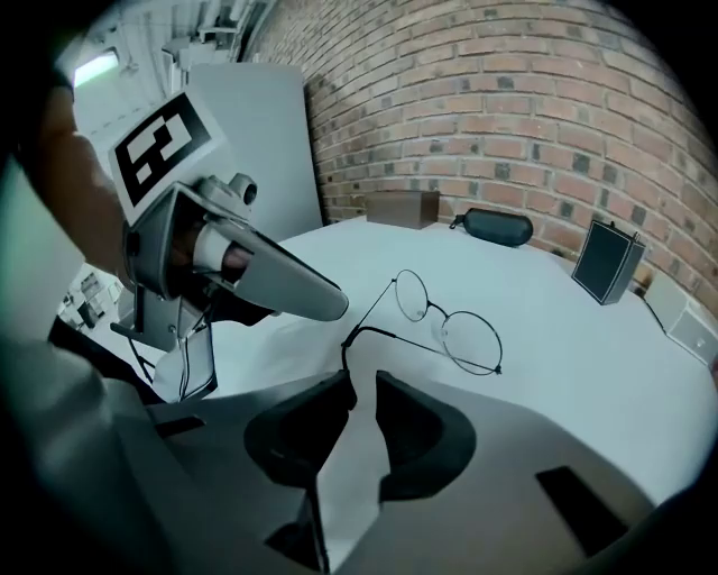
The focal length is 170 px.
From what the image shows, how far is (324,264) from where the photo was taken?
0.32 meters

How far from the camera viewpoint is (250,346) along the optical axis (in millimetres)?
175

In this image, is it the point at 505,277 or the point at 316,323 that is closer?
the point at 316,323

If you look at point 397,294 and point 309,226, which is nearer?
point 397,294

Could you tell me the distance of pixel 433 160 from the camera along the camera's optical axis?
1.330 ft

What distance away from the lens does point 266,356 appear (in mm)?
162

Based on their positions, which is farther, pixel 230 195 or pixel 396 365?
pixel 396 365

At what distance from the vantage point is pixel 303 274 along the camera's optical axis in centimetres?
10.0

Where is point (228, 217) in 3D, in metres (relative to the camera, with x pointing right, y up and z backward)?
(-0.076, 0.040, -0.077)

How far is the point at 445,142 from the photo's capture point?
0.35m

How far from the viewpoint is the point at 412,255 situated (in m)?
0.31

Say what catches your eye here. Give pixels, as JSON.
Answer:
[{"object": "glasses", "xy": [442, 321]}]

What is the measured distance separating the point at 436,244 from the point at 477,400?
30.9 centimetres

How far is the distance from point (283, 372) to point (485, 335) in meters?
0.21

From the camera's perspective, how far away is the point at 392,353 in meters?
0.15

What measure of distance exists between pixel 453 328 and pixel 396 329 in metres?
0.06

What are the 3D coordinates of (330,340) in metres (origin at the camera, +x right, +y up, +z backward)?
(-0.034, -0.056, -0.174)

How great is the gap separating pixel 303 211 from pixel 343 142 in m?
0.36
